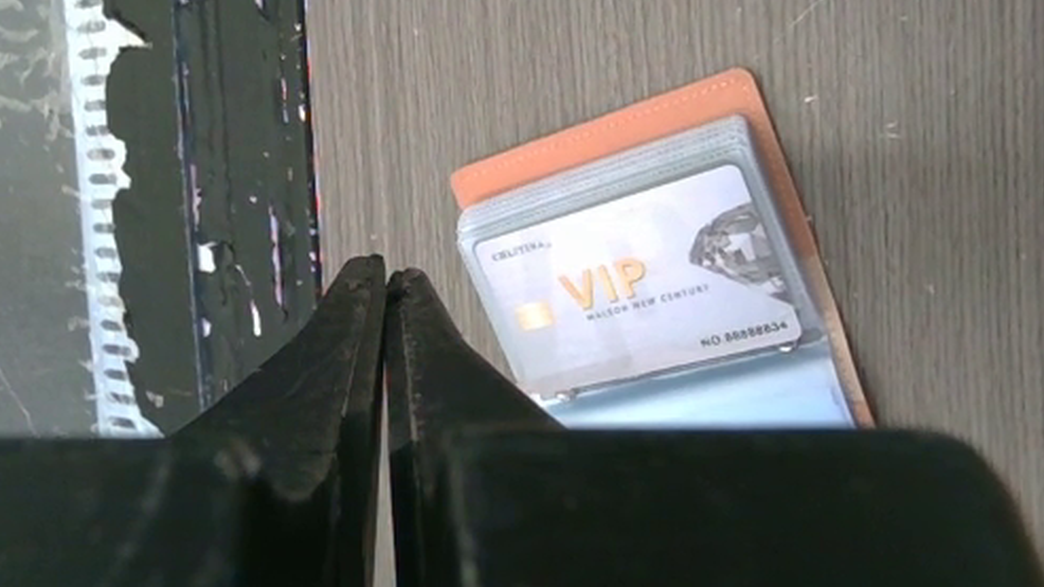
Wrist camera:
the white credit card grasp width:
5.3cm
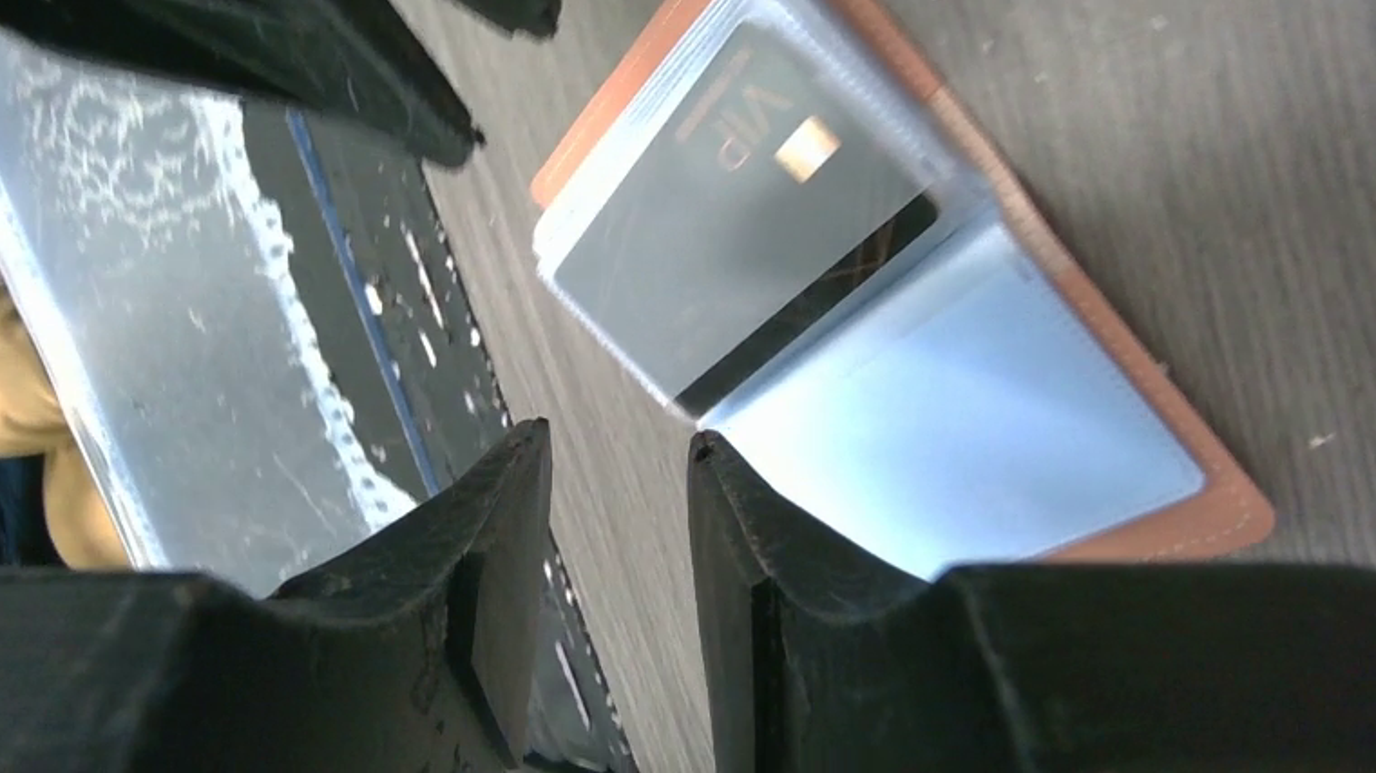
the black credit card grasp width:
5.3cm
